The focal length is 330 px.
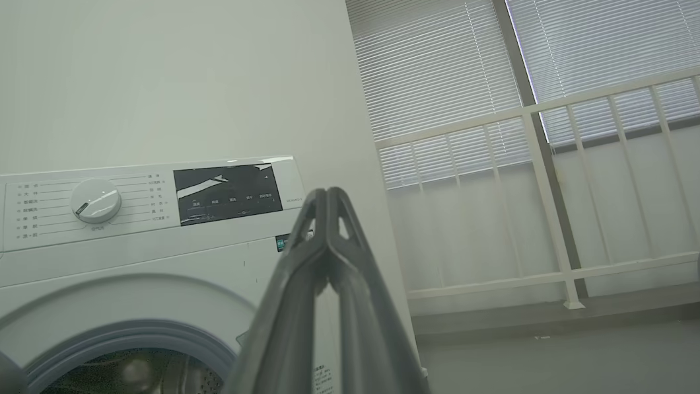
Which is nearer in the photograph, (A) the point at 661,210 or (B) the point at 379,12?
(A) the point at 661,210

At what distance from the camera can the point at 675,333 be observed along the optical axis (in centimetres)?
132.3

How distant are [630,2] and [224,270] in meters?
2.31

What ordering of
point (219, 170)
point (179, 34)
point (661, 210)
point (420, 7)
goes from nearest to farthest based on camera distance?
point (219, 170) < point (179, 34) < point (661, 210) < point (420, 7)

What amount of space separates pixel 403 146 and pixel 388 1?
0.90 metres

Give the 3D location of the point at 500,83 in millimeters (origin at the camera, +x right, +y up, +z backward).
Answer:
(829, 629, -1798)

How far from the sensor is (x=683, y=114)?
62.70 inches

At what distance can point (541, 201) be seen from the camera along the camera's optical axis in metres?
1.75

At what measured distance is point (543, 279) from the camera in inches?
68.16

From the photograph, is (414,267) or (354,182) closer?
(354,182)

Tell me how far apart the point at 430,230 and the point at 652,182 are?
3.644ft

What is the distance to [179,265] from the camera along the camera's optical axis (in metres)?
0.43

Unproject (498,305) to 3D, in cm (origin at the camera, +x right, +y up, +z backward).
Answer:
(81.1, -59.0, -184.8)

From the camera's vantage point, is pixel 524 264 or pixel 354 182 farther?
pixel 524 264

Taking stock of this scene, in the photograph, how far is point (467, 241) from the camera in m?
1.89

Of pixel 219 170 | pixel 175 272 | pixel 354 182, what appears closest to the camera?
pixel 175 272

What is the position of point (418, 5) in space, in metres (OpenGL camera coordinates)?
(0.408, 1.147, -1.890)

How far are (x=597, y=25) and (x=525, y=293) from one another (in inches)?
57.98

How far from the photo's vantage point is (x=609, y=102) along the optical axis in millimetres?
1677

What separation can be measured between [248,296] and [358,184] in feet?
2.94

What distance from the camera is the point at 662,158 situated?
1.63 metres

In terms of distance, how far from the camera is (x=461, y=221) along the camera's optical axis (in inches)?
74.40

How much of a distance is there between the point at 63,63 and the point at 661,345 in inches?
87.57
